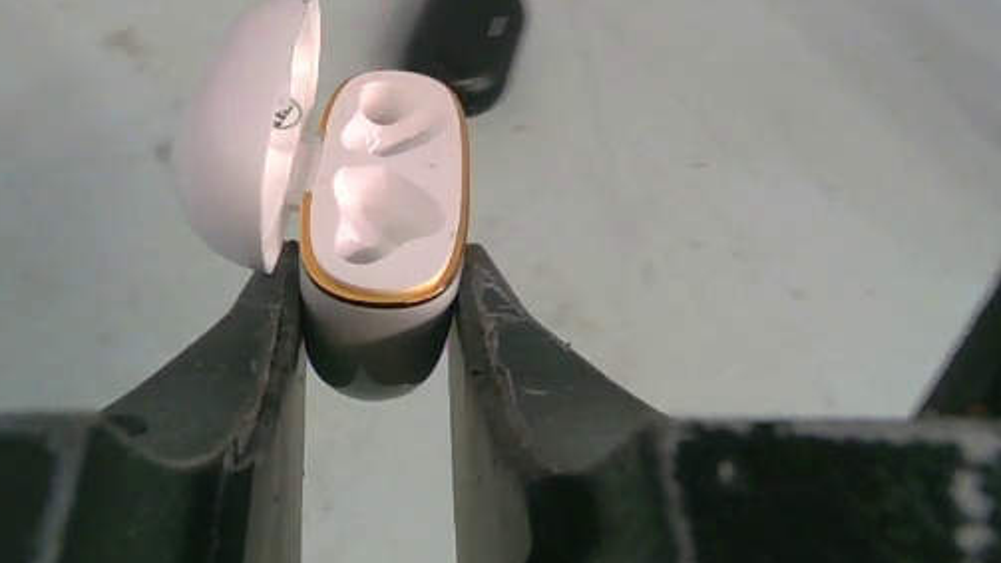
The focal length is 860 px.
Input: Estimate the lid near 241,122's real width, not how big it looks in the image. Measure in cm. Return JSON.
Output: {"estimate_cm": 1.5}
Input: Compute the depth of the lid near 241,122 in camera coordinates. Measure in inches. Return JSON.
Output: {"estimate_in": 4.2}
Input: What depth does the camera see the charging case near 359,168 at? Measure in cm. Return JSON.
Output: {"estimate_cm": 11.3}
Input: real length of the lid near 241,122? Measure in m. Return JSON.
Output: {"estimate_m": 0.035}
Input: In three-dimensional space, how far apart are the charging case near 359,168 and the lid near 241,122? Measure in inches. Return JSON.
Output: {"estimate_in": 0.7}
